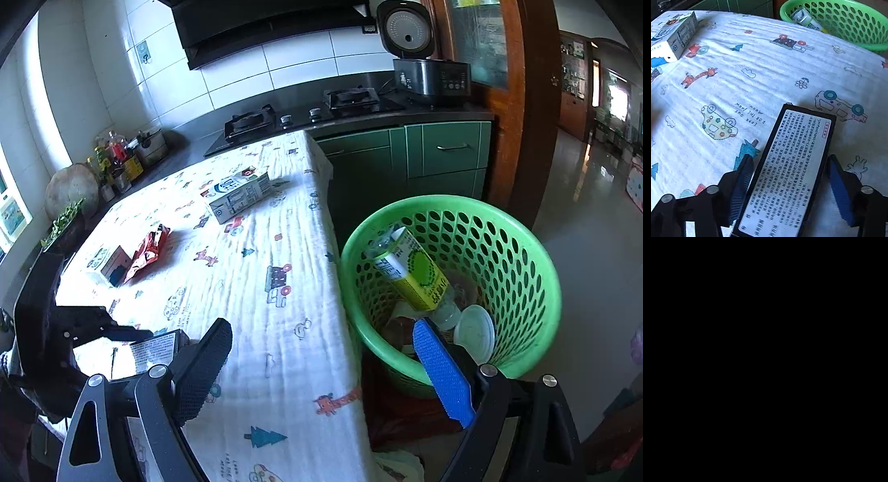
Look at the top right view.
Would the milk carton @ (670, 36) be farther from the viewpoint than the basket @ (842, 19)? No
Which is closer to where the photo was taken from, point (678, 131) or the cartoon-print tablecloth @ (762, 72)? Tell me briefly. Point (678, 131) sits closer.
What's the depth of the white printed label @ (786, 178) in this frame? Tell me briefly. Roughly 4.0 inches from the viewpoint.
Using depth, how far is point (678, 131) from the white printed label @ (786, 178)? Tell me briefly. I'd say 4.7 inches.
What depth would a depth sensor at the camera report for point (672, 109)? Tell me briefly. Roughly 6.6 inches from the viewpoint.
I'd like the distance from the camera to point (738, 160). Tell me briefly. Its depth is about 5.2 inches.
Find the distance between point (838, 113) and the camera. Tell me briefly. I'd say 5.6 inches.
